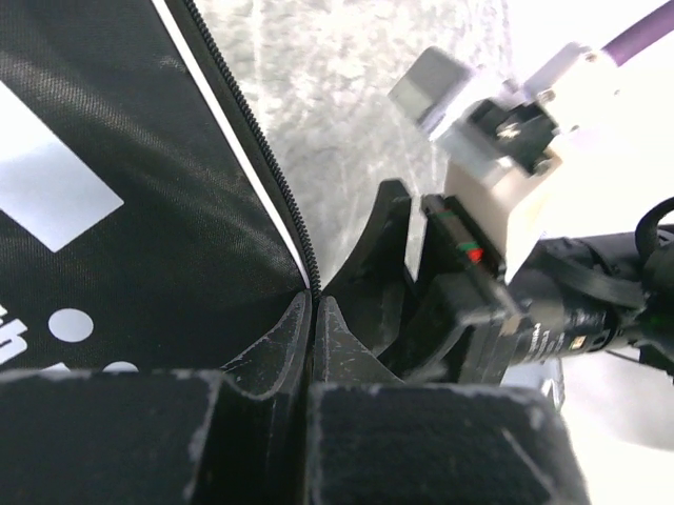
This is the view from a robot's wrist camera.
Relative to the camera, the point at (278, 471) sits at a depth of 2.5 in.
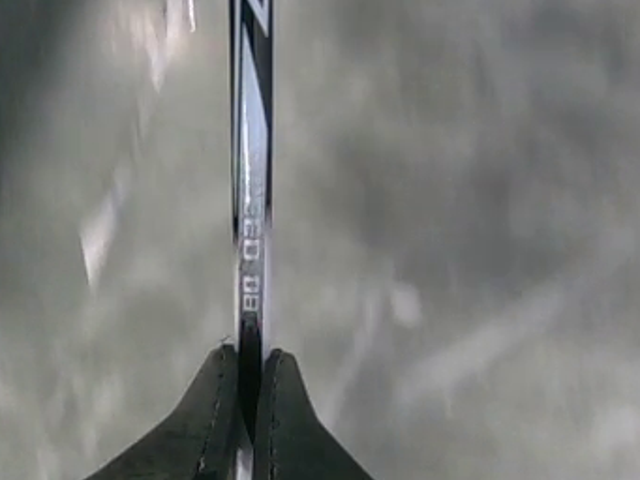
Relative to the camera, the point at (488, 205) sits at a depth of 7.6 in.
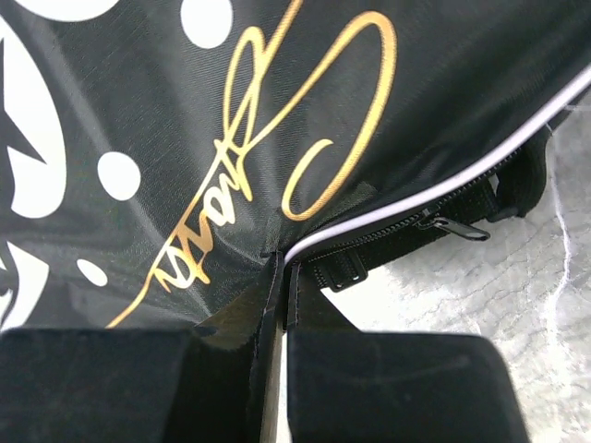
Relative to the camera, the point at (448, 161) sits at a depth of 4.9 in.
